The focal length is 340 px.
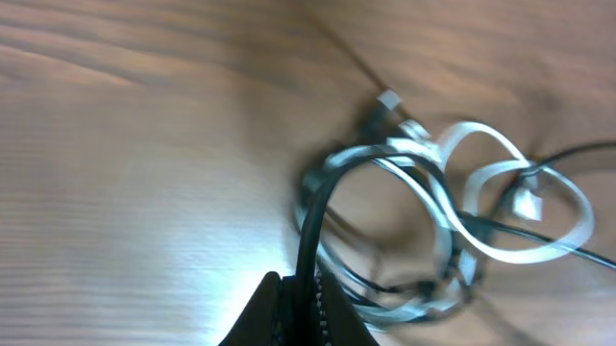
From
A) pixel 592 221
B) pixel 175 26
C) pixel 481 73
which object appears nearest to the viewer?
pixel 175 26

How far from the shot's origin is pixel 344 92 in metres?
0.228

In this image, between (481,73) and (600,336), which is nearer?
(481,73)

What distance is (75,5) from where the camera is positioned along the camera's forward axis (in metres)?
0.199

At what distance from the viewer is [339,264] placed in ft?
0.769

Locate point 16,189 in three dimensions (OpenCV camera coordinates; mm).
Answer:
(-178, 10, 201)

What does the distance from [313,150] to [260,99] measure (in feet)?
0.158

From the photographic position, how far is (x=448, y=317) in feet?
0.819

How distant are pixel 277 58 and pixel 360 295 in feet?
0.560

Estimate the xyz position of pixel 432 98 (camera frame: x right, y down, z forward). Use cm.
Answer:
(8.6, -5.2, 23.7)

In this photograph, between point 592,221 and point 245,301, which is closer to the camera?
point 245,301

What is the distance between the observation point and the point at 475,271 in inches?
9.86

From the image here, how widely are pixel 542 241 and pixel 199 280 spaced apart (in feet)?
0.828

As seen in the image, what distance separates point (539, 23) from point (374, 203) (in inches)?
7.01

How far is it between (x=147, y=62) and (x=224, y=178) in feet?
0.284

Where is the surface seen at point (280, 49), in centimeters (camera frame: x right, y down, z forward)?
(-1.8, -8.0, 21.9)

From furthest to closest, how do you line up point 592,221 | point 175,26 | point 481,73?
point 592,221
point 481,73
point 175,26

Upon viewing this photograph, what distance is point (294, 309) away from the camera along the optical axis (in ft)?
0.266

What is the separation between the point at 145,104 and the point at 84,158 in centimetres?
5.0

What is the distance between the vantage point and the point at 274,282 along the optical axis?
3.34 inches

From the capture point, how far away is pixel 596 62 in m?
0.255

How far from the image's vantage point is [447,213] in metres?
0.244
